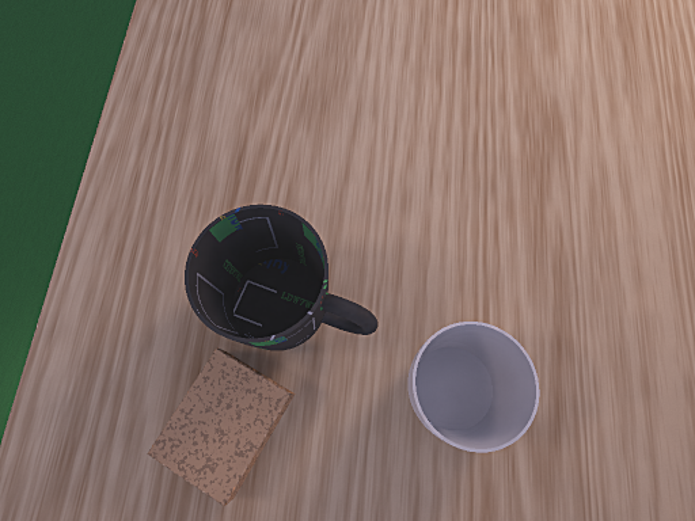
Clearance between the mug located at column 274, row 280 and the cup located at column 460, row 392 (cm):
2.6
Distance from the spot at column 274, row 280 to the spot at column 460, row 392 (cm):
14.3
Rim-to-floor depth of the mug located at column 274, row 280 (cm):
7.6
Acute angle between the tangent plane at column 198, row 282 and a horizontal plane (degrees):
88
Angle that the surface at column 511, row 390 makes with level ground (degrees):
83
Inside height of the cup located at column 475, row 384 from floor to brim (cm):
5.5
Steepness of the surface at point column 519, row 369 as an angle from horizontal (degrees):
87
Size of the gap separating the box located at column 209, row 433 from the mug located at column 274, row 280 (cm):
1.1
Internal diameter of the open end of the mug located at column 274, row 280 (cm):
7.0
